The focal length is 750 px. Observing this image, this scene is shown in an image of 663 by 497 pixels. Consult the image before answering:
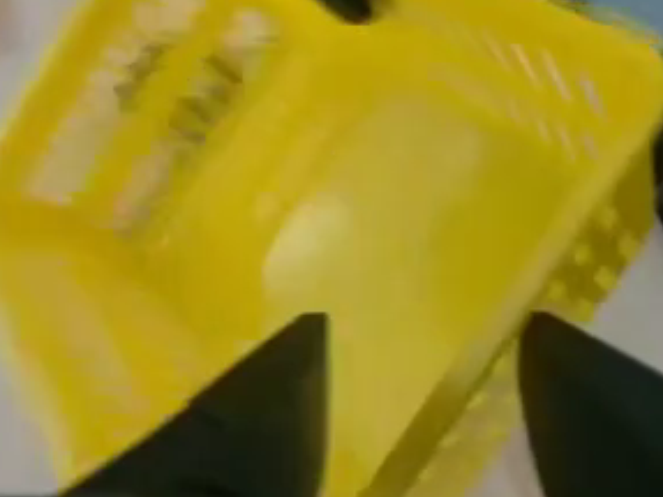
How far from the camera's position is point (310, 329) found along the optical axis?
0.099 metres

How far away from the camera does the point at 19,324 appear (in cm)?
17.6

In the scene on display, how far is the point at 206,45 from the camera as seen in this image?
0.215 m

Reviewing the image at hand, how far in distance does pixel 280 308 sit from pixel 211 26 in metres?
0.085

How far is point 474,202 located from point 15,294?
115 millimetres

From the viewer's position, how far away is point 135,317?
20.2 cm

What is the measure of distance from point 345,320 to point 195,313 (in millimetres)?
56

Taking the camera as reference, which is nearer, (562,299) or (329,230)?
(562,299)

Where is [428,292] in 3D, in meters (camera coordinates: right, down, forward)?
(0.021, 0.009, 0.161)

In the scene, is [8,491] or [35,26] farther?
[35,26]

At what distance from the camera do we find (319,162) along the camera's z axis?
19.3 centimetres

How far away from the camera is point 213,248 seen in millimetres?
215

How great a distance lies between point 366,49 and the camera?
0.188 meters

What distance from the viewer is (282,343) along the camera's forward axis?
9.4 cm

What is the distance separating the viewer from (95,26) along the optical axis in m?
0.212

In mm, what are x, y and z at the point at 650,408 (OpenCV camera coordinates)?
(32, 16, 75)

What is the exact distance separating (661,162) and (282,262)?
17.2cm

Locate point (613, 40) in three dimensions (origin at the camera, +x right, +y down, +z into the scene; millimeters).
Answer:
(40, -30, 103)

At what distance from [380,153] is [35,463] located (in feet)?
0.534

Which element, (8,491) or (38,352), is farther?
(8,491)

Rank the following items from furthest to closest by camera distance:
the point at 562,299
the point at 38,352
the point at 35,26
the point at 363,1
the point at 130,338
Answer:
1. the point at 35,26
2. the point at 130,338
3. the point at 38,352
4. the point at 363,1
5. the point at 562,299

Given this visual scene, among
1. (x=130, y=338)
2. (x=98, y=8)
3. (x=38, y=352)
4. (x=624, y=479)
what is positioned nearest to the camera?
(x=624, y=479)
